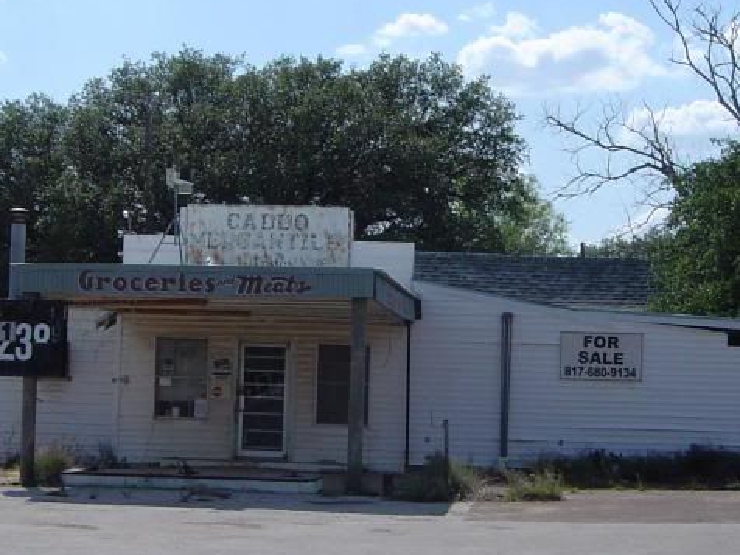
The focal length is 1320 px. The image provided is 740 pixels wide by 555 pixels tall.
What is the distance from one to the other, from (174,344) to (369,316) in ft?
12.6

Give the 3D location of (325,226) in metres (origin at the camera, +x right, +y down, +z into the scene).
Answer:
(-0.73, -0.85, 21.95)

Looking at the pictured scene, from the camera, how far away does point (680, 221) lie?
90.0ft

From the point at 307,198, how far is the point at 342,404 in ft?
60.7

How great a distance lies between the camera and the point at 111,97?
4378 centimetres

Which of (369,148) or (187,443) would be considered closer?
(187,443)

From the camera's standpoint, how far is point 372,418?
23.3 meters

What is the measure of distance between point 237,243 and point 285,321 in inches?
77.5

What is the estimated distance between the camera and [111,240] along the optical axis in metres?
40.3

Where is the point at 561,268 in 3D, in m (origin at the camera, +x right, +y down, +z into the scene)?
(4.21, -0.20, 29.04)

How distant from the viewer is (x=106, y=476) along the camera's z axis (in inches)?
778

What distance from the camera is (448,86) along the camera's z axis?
45722 mm

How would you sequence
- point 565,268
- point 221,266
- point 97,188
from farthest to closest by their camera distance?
1. point 97,188
2. point 565,268
3. point 221,266

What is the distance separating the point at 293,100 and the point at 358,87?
2170mm

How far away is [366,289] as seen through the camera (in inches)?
744

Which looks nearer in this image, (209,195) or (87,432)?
(87,432)

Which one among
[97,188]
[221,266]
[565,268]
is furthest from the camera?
[97,188]

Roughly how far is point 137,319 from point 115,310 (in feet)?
3.14

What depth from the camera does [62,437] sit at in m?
23.9

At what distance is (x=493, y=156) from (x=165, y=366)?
938 inches

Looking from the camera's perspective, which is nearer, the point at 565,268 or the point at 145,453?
the point at 145,453

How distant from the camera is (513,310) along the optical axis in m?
22.9

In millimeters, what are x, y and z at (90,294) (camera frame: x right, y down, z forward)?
(-4176, 257, 19803)
